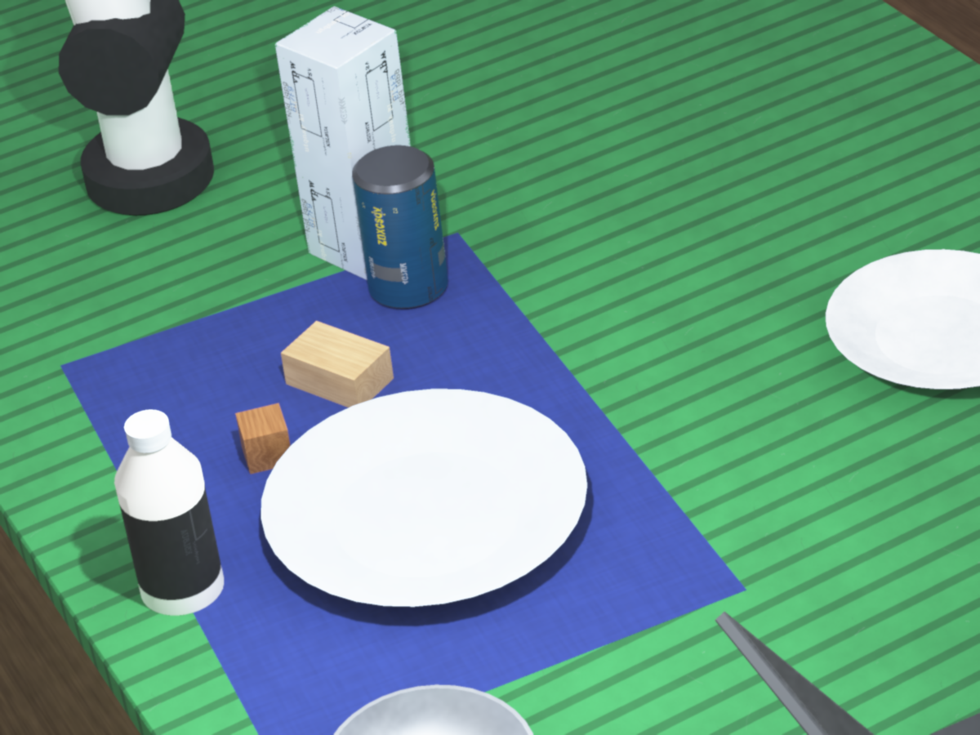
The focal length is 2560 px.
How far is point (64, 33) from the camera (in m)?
2.482
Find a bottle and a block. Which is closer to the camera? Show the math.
Bottle: pixel (167, 519), depth ~ 176.7 cm
Block: pixel (337, 365), depth ~ 198.2 cm
Comparison: 176.7 < 198.2
Answer: bottle
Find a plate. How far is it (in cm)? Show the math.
Location: (424, 497)
Edges: (261, 513), (586, 481)
Size in pixels = sqrt((586 - 261)**2 + (513 - 481)**2) = 327 px
Real size ~ 23.8 cm
Distance = focal length * real size / size in pixels = 2560 * 23.8 / 327 = 186.3 cm
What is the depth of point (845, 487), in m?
1.867
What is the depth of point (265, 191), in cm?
223.6
